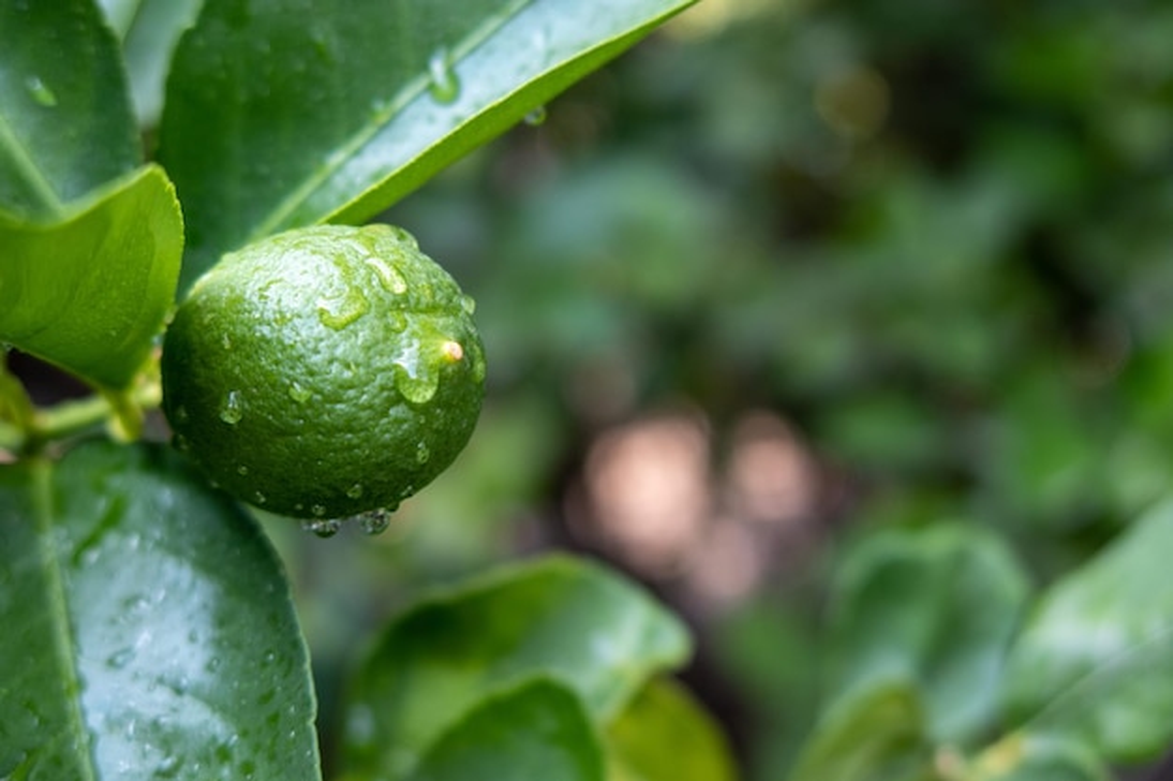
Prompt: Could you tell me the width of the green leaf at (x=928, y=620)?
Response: My estimate is 36mm.

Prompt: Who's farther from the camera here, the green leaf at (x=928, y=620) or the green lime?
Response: Looks like the green leaf.

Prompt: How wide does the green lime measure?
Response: About 39mm.

